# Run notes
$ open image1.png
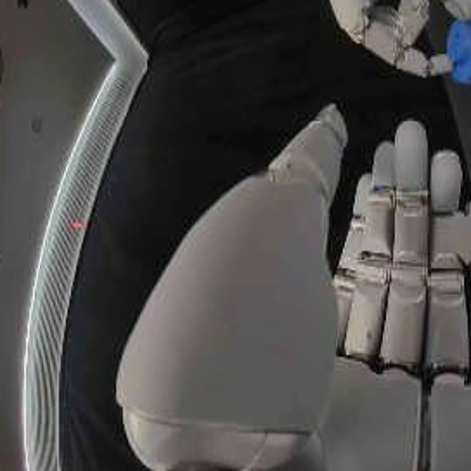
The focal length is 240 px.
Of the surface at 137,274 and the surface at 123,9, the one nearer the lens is the surface at 137,274.
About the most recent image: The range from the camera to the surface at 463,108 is 216 millimeters.
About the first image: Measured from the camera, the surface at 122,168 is 1195 millimeters away.
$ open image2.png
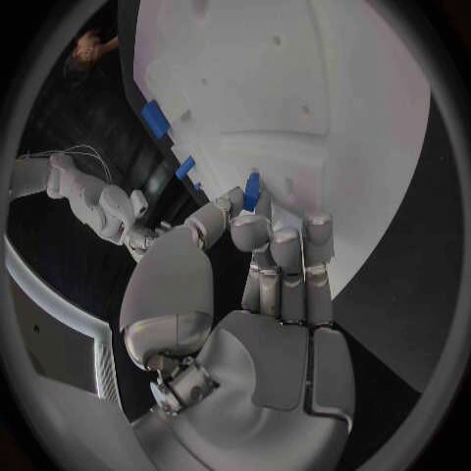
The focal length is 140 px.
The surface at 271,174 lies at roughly 109 millimeters from the camera.
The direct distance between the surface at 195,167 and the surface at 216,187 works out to 51 millimeters.
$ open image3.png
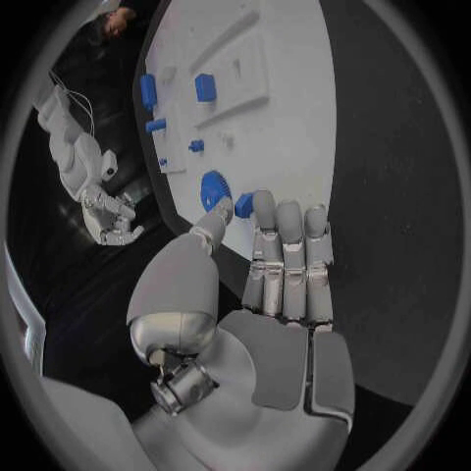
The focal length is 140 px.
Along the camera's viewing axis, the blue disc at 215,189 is 164 millimeters out.
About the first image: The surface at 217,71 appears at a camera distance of 1057 millimeters.
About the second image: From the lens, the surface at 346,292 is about 147 millimeters away.
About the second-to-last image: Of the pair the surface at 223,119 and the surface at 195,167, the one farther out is the surface at 195,167.
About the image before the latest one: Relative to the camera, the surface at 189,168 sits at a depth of 207 millimeters.
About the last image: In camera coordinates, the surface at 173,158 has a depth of 226 millimeters.
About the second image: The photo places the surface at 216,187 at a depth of 236 millimeters.
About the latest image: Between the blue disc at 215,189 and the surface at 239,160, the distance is 45 millimeters.
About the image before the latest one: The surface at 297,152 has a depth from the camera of 75 millimeters.
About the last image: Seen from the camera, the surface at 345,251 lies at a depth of 102 millimeters.
